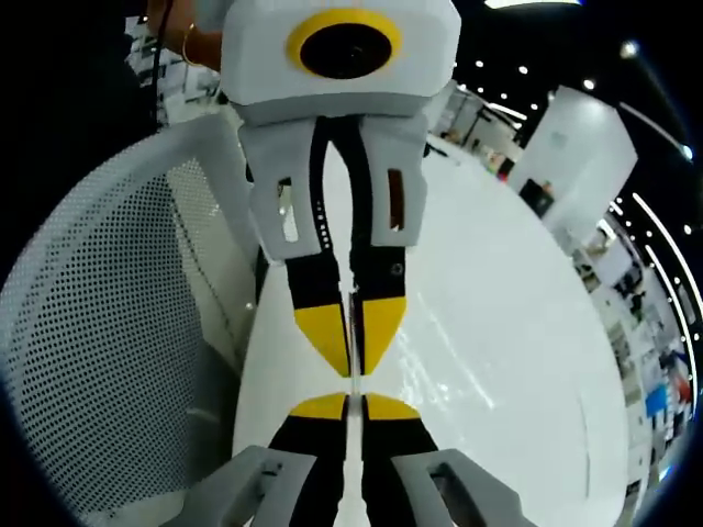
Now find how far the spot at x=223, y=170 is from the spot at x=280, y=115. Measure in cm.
~16.1 centimetres
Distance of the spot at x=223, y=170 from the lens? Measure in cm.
~18.2 centimetres
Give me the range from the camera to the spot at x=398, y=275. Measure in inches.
~4.1 inches
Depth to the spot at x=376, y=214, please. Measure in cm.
~9.3 centimetres
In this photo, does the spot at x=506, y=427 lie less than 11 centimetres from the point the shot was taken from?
no
